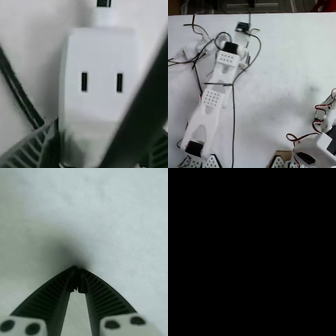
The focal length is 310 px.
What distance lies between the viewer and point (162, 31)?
14.5 cm

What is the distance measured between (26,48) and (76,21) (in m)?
0.03

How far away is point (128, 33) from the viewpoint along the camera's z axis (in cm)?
11.8

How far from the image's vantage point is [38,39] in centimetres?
14.1

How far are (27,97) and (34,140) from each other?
0.03 meters

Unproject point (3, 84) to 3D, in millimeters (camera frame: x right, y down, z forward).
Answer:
(-36, 0, 138)

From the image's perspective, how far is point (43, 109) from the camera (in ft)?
0.48

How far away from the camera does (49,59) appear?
0.14 m

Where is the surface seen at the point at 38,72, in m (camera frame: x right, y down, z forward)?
(-0.021, -0.005, 0.143)

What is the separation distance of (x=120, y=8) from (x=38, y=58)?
0.04 m

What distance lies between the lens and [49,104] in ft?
0.48

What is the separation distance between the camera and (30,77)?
0.14m

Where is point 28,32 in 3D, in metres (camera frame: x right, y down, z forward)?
(-0.025, -0.023, 0.140)

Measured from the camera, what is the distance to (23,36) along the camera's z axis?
0.14m

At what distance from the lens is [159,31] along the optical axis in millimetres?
145
